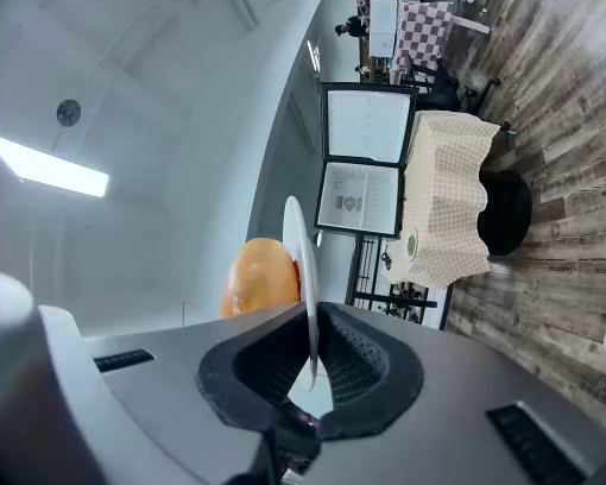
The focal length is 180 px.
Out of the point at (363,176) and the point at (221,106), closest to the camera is the point at (363,176).
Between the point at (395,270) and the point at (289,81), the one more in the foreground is the point at (395,270).
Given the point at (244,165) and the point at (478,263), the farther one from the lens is the point at (244,165).
